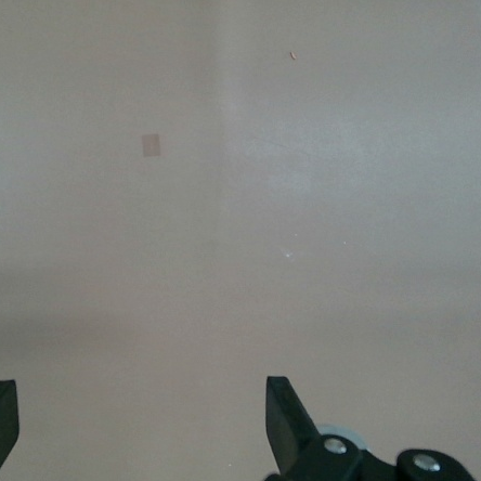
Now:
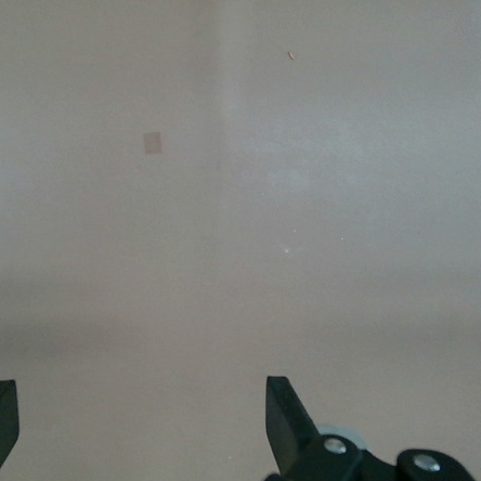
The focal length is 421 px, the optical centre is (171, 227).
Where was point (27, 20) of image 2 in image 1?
[22, 18]
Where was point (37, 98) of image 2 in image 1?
[33, 99]
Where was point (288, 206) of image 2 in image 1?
[290, 209]
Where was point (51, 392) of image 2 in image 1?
[48, 399]
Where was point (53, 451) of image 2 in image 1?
[50, 458]
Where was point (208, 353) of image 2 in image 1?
[208, 359]
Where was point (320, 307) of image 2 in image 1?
[321, 312]
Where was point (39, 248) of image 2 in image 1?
[35, 253]
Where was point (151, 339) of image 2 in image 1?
[149, 345]
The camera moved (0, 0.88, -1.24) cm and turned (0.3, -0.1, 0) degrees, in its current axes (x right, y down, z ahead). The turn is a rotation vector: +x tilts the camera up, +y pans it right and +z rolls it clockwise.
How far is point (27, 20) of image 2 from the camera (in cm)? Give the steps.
In image 1: (22, 18)
Lens distortion: small
Without the rotation = (22, 18) rotated by (-0.3, 0.1, 0) degrees = (23, 21)
Disparity in x = 23 - 27 = -4 px, too small to triangulate
Depth ~ 57.1 cm
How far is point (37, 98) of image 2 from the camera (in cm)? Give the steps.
In image 1: (33, 99)
Lens distortion: small
Without the rotation = (33, 99) rotated by (-0.3, 0.1, 0) degrees = (34, 101)
Disparity in x = 34 - 37 = -3 px, too small to triangulate
Depth ~ 57.8 cm
